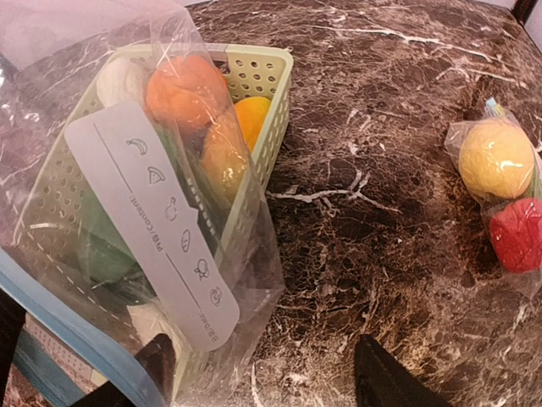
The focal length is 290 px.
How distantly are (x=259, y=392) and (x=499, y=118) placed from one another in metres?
0.320

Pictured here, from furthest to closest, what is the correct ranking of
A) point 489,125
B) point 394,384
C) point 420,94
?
point 420,94 > point 489,125 > point 394,384

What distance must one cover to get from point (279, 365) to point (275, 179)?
0.553 feet

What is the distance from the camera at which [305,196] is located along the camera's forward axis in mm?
265

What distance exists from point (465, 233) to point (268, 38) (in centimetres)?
33.3

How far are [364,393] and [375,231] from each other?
0.590 ft

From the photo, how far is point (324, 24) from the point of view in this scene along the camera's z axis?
1.135 feet

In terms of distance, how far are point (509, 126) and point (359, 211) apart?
16.2cm

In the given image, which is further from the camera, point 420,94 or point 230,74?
point 420,94

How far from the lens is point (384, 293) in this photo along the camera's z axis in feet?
0.738

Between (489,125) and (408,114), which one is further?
(408,114)

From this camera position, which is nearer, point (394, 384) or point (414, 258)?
point (394, 384)

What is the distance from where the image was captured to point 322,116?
0.292 m

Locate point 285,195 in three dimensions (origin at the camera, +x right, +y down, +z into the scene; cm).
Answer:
(2.1, -0.8, 26.9)

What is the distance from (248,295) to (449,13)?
50.6 cm

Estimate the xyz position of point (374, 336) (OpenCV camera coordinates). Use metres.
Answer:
(0.094, 0.110, 0.214)

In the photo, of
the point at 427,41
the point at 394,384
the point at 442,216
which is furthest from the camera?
the point at 427,41

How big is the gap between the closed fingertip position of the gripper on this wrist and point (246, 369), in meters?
0.155

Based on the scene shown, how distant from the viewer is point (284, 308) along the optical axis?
23.5cm

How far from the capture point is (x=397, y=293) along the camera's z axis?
223 millimetres

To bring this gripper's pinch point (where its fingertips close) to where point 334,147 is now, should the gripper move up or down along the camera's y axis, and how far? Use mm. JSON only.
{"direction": "up", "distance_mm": 108}

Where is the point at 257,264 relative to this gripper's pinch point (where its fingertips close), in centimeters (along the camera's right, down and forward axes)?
(-0.6, 0.0, 15.5)

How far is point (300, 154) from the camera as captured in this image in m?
0.280

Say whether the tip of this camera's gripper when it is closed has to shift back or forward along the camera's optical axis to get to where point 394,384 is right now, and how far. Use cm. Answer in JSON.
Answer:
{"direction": "back", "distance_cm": 3.3}

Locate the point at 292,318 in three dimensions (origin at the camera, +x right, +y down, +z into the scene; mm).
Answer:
(25, 96, 230)

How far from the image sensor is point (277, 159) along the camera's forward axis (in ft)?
0.929

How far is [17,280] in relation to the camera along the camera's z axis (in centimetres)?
6.1
